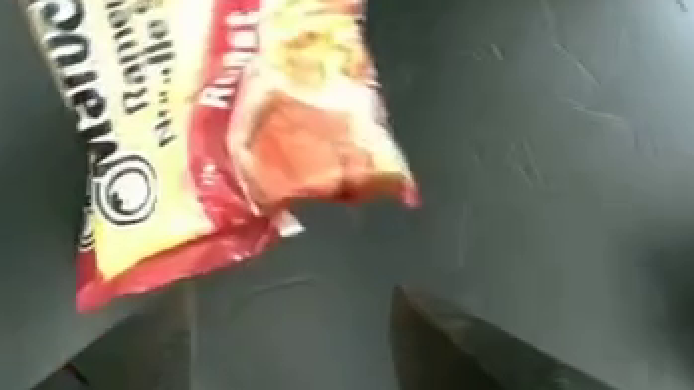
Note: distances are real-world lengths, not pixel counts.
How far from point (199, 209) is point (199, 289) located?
46mm

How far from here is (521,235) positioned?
0.264 meters

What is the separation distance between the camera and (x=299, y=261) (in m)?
0.233

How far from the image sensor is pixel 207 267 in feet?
0.634

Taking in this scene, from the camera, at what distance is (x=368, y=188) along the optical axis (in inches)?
7.69

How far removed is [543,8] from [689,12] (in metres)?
0.066

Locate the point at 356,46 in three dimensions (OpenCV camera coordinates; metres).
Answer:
(0.002, -0.044, 0.195)

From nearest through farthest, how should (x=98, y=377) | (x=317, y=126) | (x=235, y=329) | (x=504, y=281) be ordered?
1. (x=98, y=377)
2. (x=317, y=126)
3. (x=235, y=329)
4. (x=504, y=281)

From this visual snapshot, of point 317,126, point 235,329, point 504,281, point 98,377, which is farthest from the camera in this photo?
point 504,281

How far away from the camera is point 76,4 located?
16.6 cm

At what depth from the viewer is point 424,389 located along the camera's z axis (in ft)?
0.308

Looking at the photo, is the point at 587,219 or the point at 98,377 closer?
the point at 98,377

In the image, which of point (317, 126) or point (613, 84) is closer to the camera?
point (317, 126)

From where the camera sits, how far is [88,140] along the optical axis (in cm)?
17.1

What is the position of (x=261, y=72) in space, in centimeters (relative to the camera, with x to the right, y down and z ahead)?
(-2.5, -3.5, 18.4)

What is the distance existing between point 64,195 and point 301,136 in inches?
3.22

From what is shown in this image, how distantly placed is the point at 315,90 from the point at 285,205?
3.5 centimetres

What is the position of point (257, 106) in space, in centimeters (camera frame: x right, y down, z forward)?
(-2.6, -2.5, 18.5)

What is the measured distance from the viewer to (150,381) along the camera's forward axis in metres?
0.070

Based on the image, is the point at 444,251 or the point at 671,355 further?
the point at 671,355

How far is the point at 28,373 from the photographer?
7.96 inches

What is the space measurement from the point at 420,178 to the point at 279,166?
74 mm

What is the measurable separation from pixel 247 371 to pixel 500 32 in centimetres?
15.5
